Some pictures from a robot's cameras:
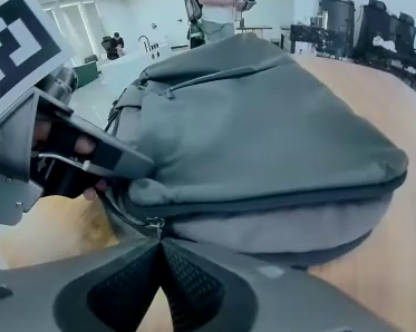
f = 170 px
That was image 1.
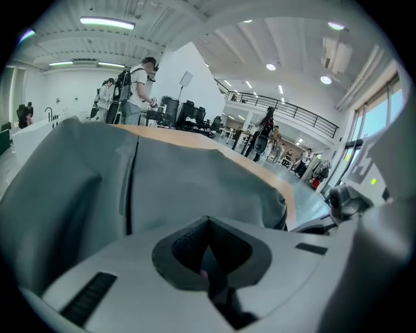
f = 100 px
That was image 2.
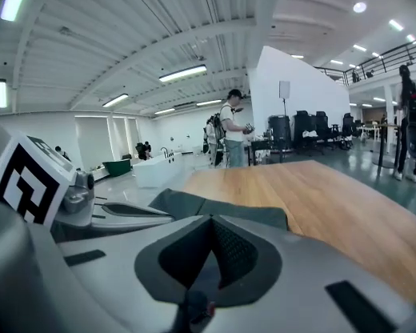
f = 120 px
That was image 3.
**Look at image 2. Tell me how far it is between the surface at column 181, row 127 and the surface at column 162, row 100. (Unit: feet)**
Roughly 4.0 ft.

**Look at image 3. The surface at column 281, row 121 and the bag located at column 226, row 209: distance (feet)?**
It's about 11.5 ft.

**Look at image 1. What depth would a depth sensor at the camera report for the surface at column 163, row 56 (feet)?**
10.0 ft, roughly.

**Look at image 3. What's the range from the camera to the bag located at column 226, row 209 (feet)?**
That's 1.2 ft.

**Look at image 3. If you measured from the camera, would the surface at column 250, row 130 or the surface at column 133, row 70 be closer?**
That would be the surface at column 250, row 130.

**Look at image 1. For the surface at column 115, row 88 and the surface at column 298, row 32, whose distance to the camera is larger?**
The surface at column 115, row 88 is farther.

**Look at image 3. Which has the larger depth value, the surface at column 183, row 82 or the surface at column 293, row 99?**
Looks like the surface at column 183, row 82.

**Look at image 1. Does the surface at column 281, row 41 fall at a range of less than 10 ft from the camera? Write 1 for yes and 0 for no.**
1

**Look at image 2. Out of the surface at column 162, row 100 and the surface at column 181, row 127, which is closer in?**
The nearer one is the surface at column 162, row 100.

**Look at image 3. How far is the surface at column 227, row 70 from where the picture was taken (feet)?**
About 10.2 ft.

